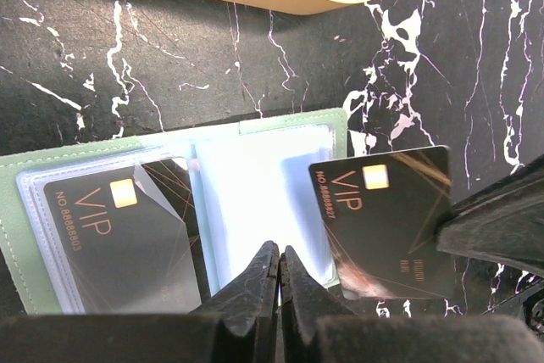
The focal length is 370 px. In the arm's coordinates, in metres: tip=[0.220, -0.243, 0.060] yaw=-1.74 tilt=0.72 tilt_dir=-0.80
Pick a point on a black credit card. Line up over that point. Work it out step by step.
Black credit card: at (381, 192)
Where the gripper would land: (246, 223)
Offset right in the image ≈ 0.040 m
Offset up in the image ≈ 0.023 m
Image right, in the arm's axes = (cos(yaw), sin(yaw)) = (cos(-1.74), sin(-1.74)) = (-0.168, -0.986)
Image up, in the arm's axes = (-sin(yaw), cos(yaw)) = (0.986, -0.168)
Move = offset right · image right + offset up · image up = 0.040 · (-0.168, -0.986) + 0.023 · (0.986, -0.168) = (0.016, -0.043) m
Goal = tip + move = (0.220, -0.243) + (0.016, -0.043) = (0.236, -0.286) m
Length of the move = √(0.016² + (-0.043)²) = 0.046 m
Already lined up (within 0.02 m)? 0.046 ≥ 0.02, so no
